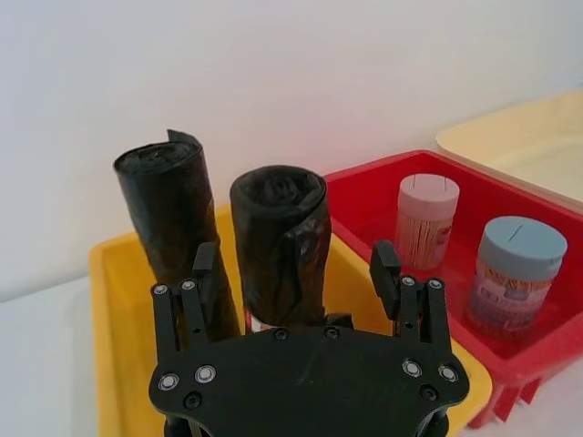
Input: Which of pixel column 392, row 391 and pixel column 547, row 51 is at the greater distance from the camera?
Output: Pixel column 547, row 51
Input: Where in the image can you see the blue-lidded jar? Write "NOT_FOUND" for anything that's not in the picture.
Output: column 515, row 273
Input: Where in the image do you see a pink-lidded jar, and how far from the camera (in millimetres)? Write "NOT_FOUND" for anything that's not in the picture.
Output: column 426, row 218, 306 mm
Input: How much farther away does pixel column 382, row 127 sit than pixel column 541, row 293?
Output: 223 mm
Input: Give the pixel coordinates of the red bin. Write "NOT_FOUND" for anything that's not in the picture.
Output: column 364, row 169
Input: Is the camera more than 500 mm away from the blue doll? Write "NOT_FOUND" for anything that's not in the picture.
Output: NOT_FOUND
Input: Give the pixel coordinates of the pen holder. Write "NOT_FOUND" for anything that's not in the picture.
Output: NOT_FOUND
